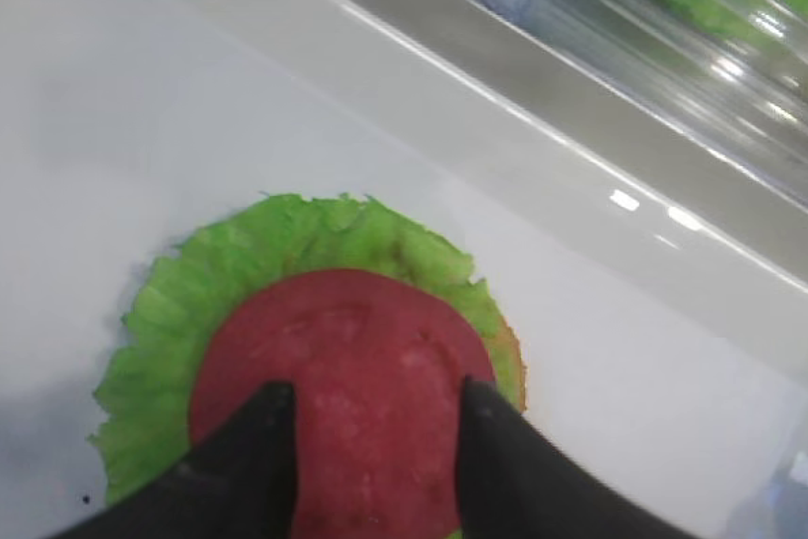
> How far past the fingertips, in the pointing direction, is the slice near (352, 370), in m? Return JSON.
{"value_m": 0.042}
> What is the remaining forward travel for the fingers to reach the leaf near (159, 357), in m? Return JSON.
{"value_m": 0.060}
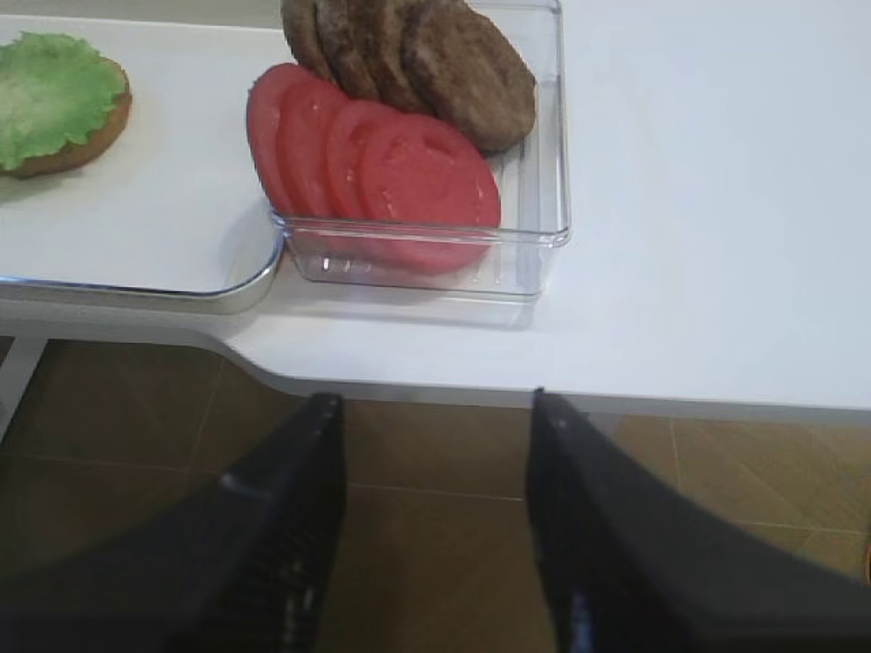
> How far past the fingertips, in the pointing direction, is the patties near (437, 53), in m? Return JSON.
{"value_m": 0.270}
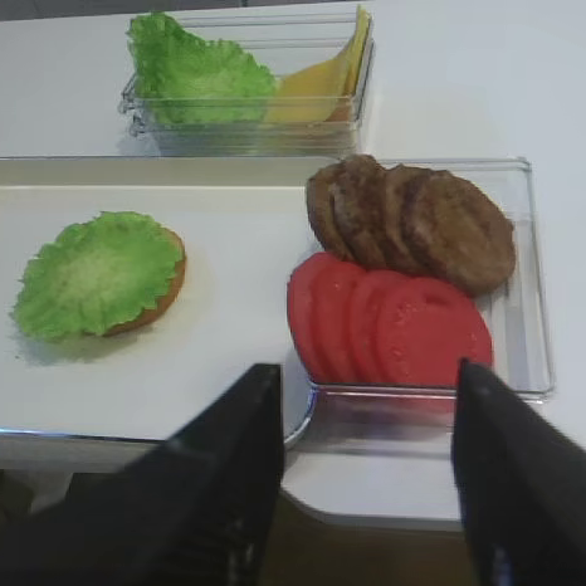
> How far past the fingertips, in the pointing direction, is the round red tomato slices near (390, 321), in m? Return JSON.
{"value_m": 0.220}
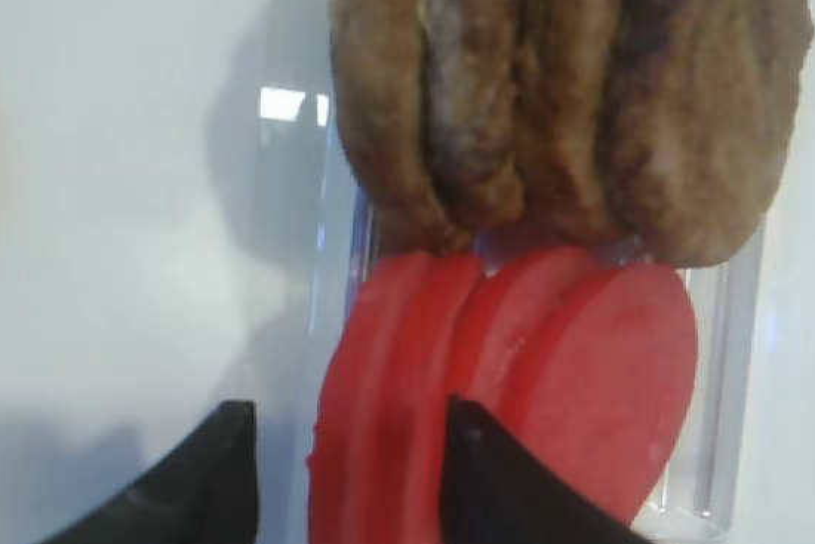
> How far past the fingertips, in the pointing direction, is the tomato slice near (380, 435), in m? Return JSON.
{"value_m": 0.013}
